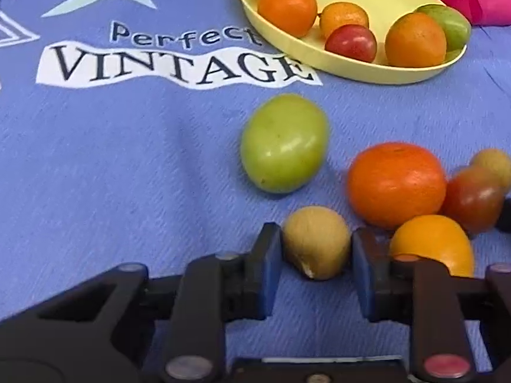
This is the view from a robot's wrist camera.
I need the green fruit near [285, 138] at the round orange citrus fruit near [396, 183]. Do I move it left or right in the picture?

right

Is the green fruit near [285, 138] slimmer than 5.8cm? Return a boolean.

True

